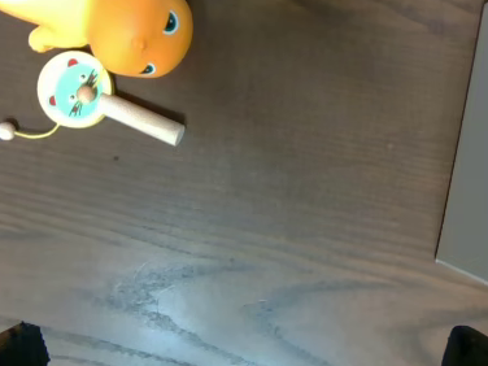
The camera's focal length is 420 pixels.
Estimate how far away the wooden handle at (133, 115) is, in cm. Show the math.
True size ~ 5.9 cm
Edge pixels: (98, 100), (181, 137)
Size in pixels = sqrt((181 - 98)**2 + (137 - 100)**2) = 91 px
Distance = focal length * true size / size in pixels = 420 * 5.9 / 91 = 27.2 cm
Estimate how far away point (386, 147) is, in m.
0.299
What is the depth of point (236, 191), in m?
0.298
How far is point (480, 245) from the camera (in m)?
0.258
